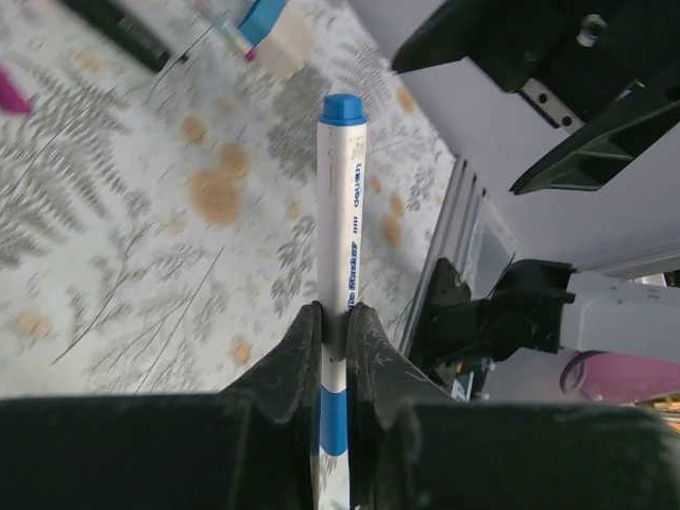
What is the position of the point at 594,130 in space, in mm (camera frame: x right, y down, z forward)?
(119, -58, 210)

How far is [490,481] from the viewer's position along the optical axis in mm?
30

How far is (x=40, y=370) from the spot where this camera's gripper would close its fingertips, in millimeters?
189

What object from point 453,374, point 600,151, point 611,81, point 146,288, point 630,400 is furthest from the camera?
point 630,400

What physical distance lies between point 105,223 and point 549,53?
11.23 inches

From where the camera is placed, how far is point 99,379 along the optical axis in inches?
10.25

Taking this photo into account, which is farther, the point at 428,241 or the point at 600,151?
the point at 428,241

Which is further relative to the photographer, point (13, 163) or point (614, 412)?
point (13, 163)

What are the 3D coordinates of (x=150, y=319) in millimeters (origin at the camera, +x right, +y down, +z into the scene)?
(-121, 41, 291)

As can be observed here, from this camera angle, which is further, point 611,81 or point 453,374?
point 453,374

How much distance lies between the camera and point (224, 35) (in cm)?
41.0

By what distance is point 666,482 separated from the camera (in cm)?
2.9

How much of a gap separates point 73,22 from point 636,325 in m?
0.483

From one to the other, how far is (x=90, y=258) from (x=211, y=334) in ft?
0.300

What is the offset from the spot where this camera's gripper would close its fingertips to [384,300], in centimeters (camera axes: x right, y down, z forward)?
(4.5, 2.6, 32.1)

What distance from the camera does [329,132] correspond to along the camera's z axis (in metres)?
0.107

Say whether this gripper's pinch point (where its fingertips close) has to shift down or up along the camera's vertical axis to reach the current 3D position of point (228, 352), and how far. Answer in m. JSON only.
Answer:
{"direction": "down", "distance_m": 0.049}

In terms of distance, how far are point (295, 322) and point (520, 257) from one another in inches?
27.84

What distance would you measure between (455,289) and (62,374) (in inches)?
16.76

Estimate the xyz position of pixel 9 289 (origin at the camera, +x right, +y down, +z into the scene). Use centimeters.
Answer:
(-17.5, 1.8, 24.2)

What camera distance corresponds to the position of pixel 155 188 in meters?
0.319

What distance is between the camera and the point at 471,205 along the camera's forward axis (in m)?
0.677

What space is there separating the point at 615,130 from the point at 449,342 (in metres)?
0.307

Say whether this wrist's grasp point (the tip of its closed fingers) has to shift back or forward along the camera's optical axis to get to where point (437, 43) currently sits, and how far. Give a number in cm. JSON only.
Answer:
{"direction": "forward", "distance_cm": 9.8}

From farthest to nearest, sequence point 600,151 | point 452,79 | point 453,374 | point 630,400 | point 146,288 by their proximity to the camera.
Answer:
point 630,400, point 452,79, point 453,374, point 146,288, point 600,151

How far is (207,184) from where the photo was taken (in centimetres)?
35.3

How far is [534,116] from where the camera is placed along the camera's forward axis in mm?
630
